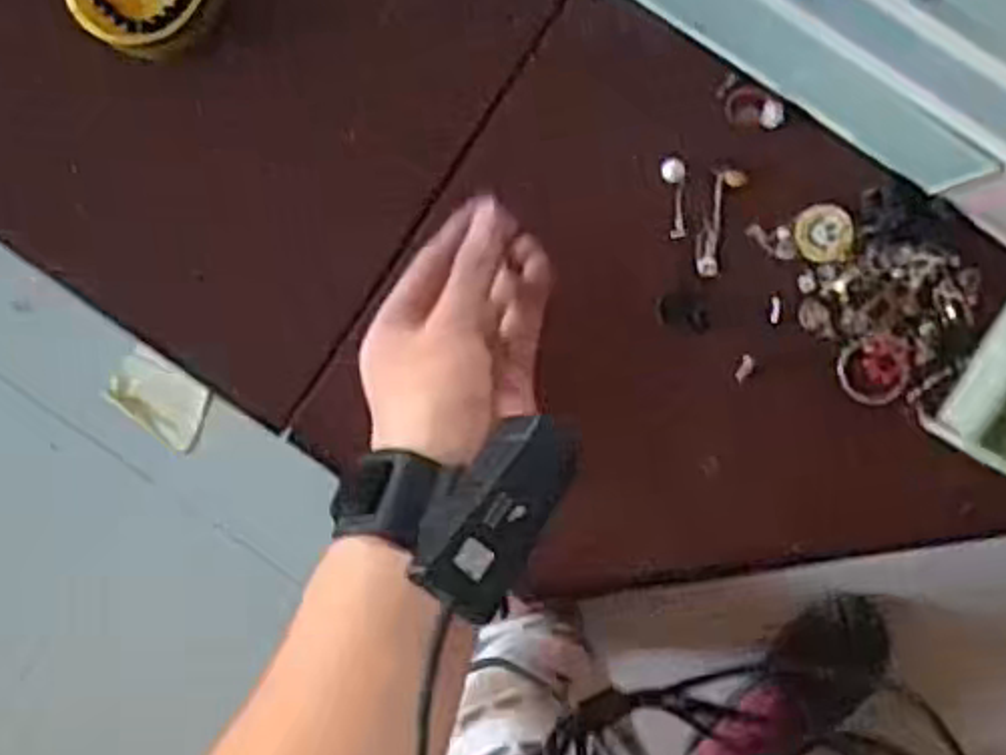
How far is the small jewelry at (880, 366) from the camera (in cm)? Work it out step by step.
Opposite edges: (835, 367), (915, 367)
True size ≈ 4.3 cm
Apparent size = 915 − 835 = 80 px
Focal length ≈ 1120 px
Depth = focal length × true size ÷ apparent size = 1120 × 4.3 ÷ 80 = 60.2 cm
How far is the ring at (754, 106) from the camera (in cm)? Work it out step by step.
Opposite edges: (722, 102), (786, 114)
True size ≈ 3.5 cm
Apparent size = √((786 − 722)² + (114 − 102)²) = 65 px
Depth = focal length × true size ÷ apparent size = 1120 × 3.5 ÷ 65 = 60.3 cm
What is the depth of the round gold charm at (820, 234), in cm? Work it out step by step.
Opposite edges: (791, 234), (856, 234)
True size ≈ 3.4 cm
Apparent size = 856 − 791 = 65 px
Depth = focal length × true size ÷ apparent size = 1120 × 3.4 ÷ 65 = 58.6 cm
